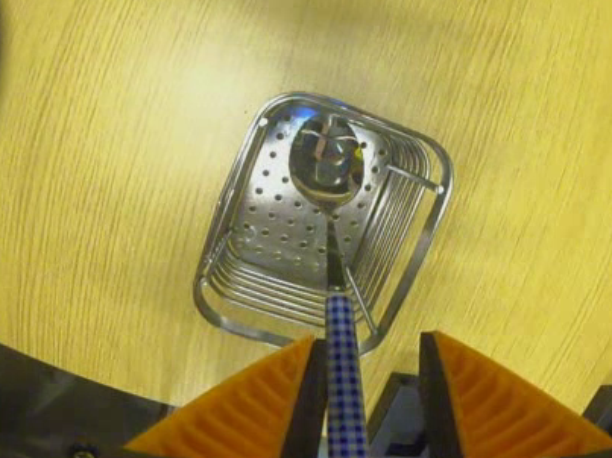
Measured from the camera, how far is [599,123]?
0.914ft

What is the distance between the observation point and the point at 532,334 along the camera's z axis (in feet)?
1.034

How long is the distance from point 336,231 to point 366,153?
0.053 metres

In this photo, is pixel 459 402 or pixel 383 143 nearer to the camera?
pixel 459 402

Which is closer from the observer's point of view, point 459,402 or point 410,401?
point 459,402

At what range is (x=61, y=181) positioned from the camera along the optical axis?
275 millimetres

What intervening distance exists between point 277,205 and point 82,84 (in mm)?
142

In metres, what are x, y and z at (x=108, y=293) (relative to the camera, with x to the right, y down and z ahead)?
(-0.123, 0.050, 0.293)

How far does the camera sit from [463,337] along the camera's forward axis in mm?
313

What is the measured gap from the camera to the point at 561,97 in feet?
0.898

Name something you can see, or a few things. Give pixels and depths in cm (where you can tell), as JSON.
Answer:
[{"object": "wire cutlery holder", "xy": [269, 226]}, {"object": "spoon", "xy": [325, 163], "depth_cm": 26.6}]

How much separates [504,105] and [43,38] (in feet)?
0.950

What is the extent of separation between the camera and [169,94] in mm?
264

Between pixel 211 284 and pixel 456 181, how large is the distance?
16.1 cm

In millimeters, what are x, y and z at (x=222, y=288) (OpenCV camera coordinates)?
(-49, 41, 289)

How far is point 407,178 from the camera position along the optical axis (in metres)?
0.269

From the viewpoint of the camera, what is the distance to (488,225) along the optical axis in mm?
294

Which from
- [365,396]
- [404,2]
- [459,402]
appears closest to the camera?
[459,402]
